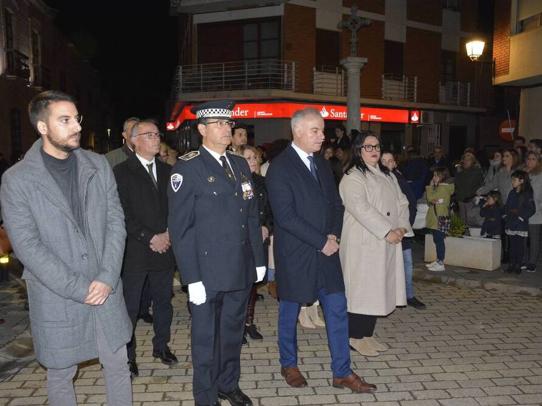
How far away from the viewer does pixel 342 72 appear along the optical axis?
21.2 meters

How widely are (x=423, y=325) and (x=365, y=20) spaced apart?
10573mm

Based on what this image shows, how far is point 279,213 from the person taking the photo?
4.16m

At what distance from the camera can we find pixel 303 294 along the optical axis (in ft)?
13.7

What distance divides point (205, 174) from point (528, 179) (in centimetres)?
682

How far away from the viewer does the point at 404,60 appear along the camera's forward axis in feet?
76.7

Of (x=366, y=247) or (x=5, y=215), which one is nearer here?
(x=5, y=215)

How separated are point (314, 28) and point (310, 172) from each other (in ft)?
58.3

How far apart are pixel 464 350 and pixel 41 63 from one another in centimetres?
2999

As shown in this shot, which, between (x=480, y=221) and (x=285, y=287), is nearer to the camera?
(x=285, y=287)

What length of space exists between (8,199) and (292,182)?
2.14 meters

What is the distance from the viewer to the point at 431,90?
79.8ft

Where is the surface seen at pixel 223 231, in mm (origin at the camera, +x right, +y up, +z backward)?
(-356, -210, -3733)

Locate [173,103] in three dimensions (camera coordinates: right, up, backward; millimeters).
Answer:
(-6499, 6622, -33214)

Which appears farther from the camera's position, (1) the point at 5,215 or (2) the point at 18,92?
(2) the point at 18,92

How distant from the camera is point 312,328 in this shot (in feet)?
19.5

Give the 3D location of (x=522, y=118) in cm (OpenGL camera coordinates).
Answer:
(770, 260, -1522)

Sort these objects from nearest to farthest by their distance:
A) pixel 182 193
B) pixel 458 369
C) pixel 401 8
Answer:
pixel 182 193
pixel 458 369
pixel 401 8

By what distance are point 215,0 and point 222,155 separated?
17.6 m

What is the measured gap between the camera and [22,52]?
25153 mm

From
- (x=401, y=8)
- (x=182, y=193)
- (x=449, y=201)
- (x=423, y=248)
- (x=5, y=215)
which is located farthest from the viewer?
(x=401, y=8)

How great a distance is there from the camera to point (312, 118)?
4.20 m

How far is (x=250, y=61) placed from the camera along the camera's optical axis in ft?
67.2
